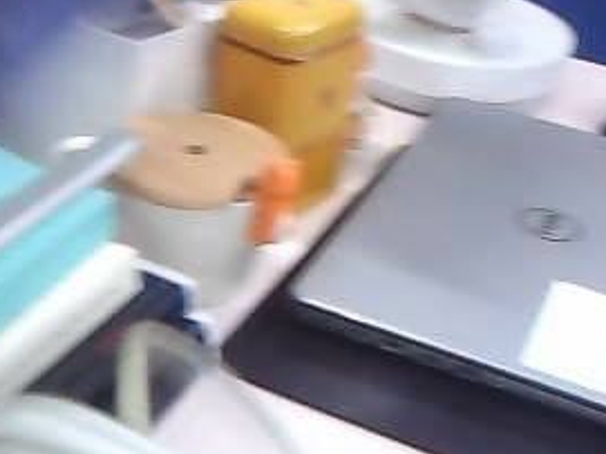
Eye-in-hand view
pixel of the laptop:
(542,238)
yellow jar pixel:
(294,61)
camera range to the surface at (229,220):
53.1 cm
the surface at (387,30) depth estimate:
84.5 cm
